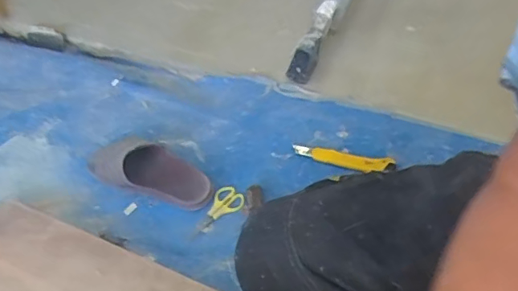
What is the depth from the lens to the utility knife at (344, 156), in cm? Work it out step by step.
Edge pixels: (294, 151), (395, 166)
Actual span across the view ≈ 18.3 cm
Apparent span = √((395 − 294)² + (166 − 151)²) = 102 px
Focal length ≈ 500 px
Distance from the camera = focal length × actual span / apparent span = 500 × 18.3 / 102 = 89.7 cm
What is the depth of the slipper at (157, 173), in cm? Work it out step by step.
Edge pixels: (91, 154), (212, 193)
Actual span across the view ≈ 22.6 cm
Apparent span = √((212 − 91)² + (193 − 154)²) = 127 px
Distance from the camera = focal length × actual span / apparent span = 500 × 22.6 / 127 = 89.0 cm
